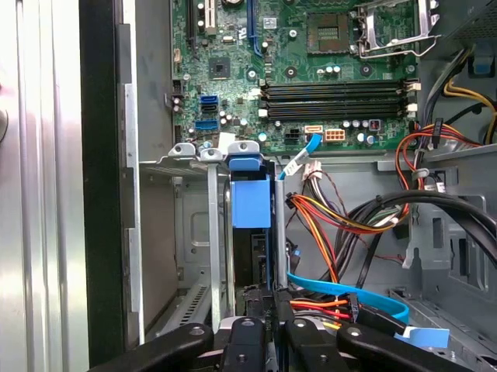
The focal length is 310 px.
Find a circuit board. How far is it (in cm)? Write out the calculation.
Position in the image: (251, 49)
Opposite edges: (173, 77), (415, 77)
Size in the image = 415 - 173 = 242 px
True size ≈ 24.3 cm
Depth = focal length · true size / size in the image = 310 · 24.3 / 242 = 31.1 cm
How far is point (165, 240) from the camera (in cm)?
28.3
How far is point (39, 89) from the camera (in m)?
0.334
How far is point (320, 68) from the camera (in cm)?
30.6
